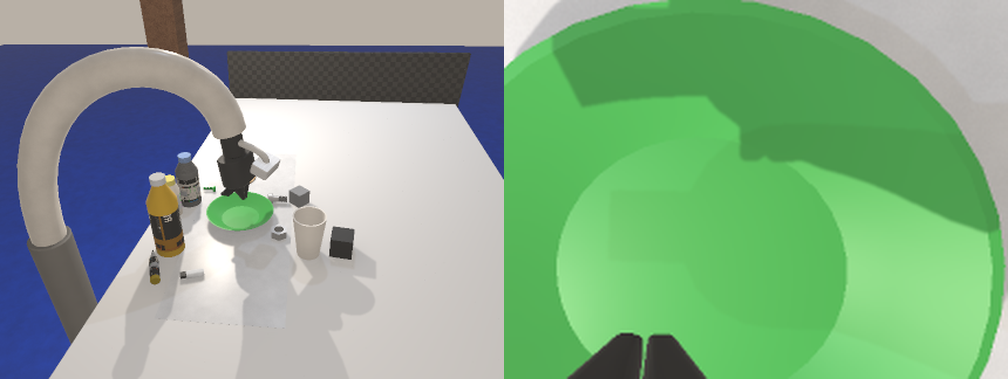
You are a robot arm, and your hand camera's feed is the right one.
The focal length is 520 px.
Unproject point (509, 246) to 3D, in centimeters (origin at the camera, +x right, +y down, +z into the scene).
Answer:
(-6.9, 1.6, 13.8)

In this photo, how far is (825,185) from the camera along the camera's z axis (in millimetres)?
147

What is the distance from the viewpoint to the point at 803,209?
14.9cm

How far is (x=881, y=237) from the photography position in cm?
14.8

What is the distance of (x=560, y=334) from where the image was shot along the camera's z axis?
152 mm

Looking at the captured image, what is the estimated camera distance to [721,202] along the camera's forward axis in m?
0.147

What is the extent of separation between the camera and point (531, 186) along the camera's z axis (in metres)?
0.135

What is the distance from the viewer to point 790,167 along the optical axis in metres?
0.146

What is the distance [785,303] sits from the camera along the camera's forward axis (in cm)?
15.7

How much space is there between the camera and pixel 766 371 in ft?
0.533
